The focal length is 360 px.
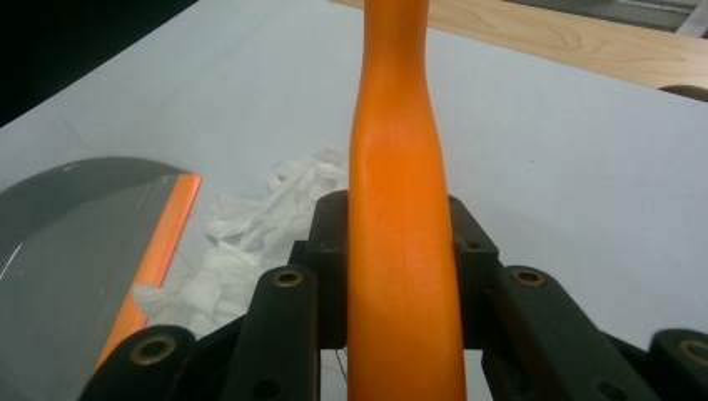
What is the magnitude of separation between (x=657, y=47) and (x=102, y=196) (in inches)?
19.14

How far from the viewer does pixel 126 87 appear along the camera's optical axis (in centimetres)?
39.8

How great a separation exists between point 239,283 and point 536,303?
174mm

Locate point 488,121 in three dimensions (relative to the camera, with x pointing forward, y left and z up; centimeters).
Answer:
(26.7, -9.9, 5.8)

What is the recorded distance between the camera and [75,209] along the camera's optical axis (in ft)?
0.994

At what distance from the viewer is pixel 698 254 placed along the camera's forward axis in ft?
0.607

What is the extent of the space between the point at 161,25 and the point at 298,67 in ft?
0.829

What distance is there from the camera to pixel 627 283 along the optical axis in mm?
185

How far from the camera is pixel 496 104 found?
27.4cm

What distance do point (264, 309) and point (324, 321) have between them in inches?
0.77

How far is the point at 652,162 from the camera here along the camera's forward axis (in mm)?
219

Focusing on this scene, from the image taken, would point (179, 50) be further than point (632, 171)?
Yes

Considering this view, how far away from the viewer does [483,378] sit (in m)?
0.174

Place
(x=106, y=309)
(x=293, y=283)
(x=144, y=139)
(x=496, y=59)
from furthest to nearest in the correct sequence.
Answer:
(x=144, y=139)
(x=496, y=59)
(x=106, y=309)
(x=293, y=283)

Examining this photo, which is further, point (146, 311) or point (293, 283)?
point (146, 311)

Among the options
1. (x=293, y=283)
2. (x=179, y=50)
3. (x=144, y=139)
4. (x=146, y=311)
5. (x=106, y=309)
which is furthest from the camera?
(x=179, y=50)

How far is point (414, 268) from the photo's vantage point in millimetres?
75

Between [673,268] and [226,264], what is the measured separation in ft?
0.783

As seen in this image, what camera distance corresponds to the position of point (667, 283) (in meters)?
0.181

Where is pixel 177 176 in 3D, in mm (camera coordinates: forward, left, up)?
(300, 145, 20)

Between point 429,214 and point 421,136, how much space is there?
0.071 feet

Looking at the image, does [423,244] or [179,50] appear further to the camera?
[179,50]

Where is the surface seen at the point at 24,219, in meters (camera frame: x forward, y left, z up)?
(0.308, 0.282, -0.017)
